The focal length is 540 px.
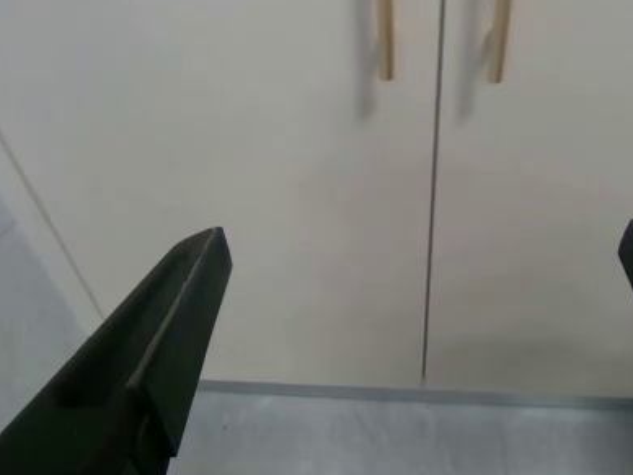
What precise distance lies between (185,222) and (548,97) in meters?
0.368

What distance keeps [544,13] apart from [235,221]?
338 millimetres

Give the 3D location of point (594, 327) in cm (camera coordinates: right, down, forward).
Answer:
(32.7, 10.5, 57.4)

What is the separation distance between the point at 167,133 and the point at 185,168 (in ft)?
0.125

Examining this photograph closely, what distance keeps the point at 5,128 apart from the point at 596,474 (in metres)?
0.814

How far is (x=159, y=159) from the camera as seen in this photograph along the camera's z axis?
0.515 meters

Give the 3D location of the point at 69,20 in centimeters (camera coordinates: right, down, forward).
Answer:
(-19.0, -16.8, 44.4)

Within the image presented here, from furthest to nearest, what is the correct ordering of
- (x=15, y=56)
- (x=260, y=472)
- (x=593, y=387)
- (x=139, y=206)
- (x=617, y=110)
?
(x=260, y=472) → (x=593, y=387) → (x=139, y=206) → (x=15, y=56) → (x=617, y=110)

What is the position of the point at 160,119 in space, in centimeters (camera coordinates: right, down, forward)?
(-13.4, -10.2, 48.8)

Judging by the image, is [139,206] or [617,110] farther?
[139,206]

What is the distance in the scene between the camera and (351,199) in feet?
1.678

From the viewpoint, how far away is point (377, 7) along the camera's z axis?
1.287ft

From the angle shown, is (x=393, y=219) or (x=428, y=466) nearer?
(x=393, y=219)

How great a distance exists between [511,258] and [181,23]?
0.370 m

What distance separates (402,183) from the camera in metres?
0.490

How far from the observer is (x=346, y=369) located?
2.267 feet

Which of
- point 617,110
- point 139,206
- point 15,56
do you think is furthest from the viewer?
point 139,206

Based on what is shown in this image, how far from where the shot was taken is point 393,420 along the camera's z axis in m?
0.770

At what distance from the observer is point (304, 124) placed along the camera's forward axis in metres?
0.467

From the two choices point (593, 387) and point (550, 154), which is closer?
point (550, 154)

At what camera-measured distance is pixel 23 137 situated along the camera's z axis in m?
0.526

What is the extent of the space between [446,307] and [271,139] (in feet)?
0.897

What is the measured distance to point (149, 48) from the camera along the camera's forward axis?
0.447 metres
